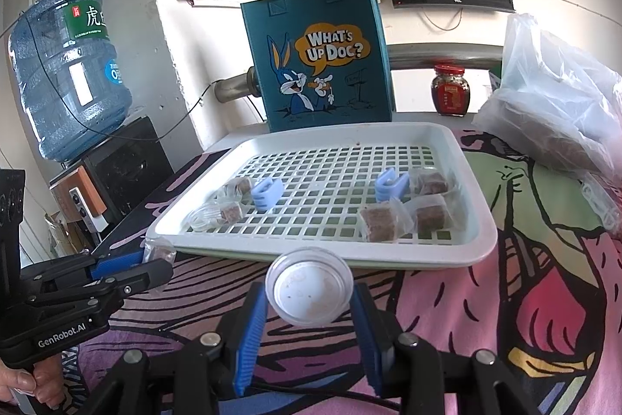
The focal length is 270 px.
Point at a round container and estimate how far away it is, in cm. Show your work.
Pixel: (308, 283)
Edge pixels: (309, 248), (309, 326)
Span in pixels = 326 - 248 = 78 px
True span ≈ 3.8 cm
Distance = focal length * true span / span in pixels = 270 * 3.8 / 78 = 13.2 cm
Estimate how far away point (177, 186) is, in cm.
41.8
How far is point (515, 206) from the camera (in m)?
0.203
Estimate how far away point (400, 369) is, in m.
0.068
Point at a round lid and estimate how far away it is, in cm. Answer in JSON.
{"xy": [443, 69], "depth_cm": 40.1}
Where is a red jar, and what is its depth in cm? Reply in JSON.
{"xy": [450, 90], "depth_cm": 41.2}
